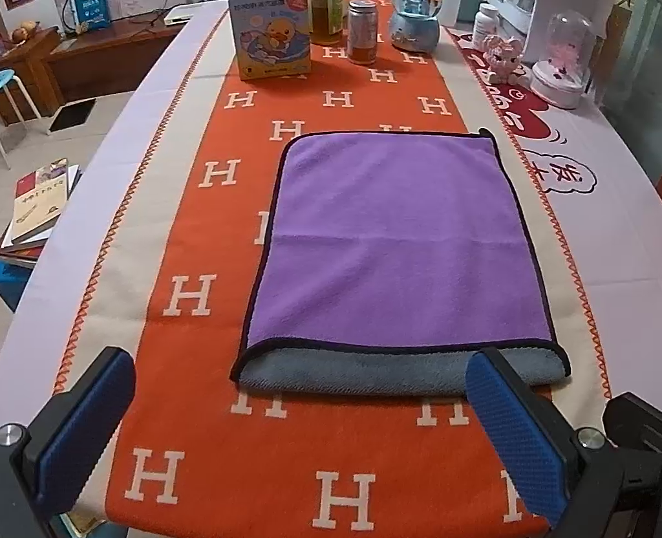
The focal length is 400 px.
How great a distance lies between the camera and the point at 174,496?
10.20 inches

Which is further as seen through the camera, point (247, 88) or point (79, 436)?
point (247, 88)

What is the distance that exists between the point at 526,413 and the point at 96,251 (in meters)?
0.443

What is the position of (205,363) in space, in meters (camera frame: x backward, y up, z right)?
(-0.328, -0.084, -0.107)

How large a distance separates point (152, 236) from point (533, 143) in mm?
540

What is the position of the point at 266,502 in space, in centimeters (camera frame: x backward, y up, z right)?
(-26.3, -17.9, -4.5)

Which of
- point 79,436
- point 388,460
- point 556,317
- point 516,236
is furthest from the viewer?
point 516,236

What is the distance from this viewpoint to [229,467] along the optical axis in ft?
0.911

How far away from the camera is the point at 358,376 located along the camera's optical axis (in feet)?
1.018

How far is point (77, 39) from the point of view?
1.789m

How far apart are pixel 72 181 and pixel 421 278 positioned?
767 mm

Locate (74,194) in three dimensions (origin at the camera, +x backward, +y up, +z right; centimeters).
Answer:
(-44.8, 9.6, -34.4)

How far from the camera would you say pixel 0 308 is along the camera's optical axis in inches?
45.66

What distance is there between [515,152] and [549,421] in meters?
0.512

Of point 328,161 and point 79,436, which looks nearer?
point 79,436

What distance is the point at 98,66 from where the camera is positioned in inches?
71.85

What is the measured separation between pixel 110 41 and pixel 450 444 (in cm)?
239.1

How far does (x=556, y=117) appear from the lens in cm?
57.3

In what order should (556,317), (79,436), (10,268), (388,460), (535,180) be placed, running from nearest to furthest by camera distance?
(79,436) → (388,460) → (556,317) → (535,180) → (10,268)

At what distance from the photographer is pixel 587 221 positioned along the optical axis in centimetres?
43.4

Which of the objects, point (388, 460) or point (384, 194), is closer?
point (388, 460)

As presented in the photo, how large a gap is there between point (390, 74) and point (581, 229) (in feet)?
1.322

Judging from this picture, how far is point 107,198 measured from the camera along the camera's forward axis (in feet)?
1.451
